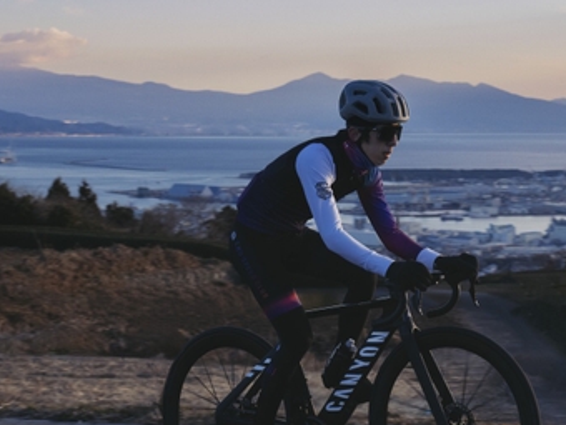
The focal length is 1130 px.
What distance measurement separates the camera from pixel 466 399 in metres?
4.89

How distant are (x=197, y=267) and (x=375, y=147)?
81.5 feet

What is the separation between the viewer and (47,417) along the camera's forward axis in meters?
7.76

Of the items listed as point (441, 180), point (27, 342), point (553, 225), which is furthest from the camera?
point (441, 180)

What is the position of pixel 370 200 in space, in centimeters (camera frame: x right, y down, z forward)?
(38, -5, 506)

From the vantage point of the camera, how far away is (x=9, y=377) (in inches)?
483

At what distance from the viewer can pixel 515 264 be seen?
43937 millimetres

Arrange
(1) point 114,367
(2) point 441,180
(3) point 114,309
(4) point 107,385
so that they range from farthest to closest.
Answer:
(2) point 441,180
(3) point 114,309
(1) point 114,367
(4) point 107,385

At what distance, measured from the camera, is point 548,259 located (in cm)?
4486

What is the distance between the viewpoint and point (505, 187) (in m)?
63.0

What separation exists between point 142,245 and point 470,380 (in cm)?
3101

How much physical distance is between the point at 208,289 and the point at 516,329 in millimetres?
8538

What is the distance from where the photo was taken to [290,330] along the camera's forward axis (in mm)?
5127

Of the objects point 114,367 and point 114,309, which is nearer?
point 114,367

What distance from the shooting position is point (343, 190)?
5074 millimetres

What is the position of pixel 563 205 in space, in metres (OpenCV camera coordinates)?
(13.52, -0.31, 56.55)

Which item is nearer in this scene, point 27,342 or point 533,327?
point 27,342

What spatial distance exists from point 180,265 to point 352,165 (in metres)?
24.9

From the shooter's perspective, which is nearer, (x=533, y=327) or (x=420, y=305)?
(x=420, y=305)

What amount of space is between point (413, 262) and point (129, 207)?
44783mm

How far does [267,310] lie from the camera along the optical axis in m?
5.22

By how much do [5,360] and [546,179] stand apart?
56.2m

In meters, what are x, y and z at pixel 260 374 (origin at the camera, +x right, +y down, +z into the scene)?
(-0.10, 0.75, 5.26)
